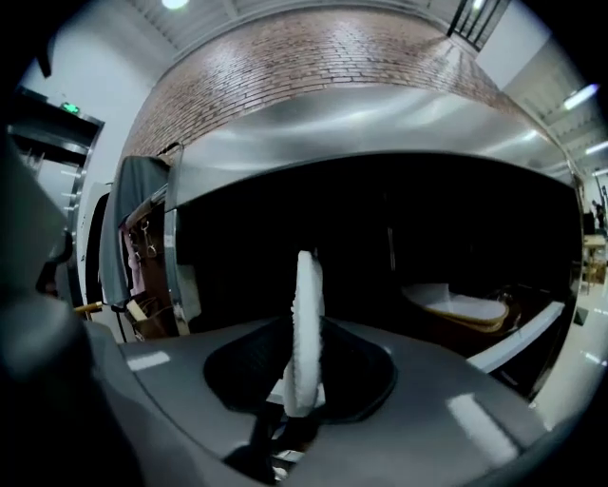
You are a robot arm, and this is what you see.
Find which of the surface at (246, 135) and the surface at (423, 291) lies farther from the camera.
The surface at (423, 291)
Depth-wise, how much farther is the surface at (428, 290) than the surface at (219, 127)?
Approximately 16 centimeters
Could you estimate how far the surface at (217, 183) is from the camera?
Approximately 10 centimeters
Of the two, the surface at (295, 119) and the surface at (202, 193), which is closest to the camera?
The surface at (295, 119)
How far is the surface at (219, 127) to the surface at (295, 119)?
Approximately 8 centimeters
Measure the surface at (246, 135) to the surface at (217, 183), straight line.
Approximately 5 centimeters
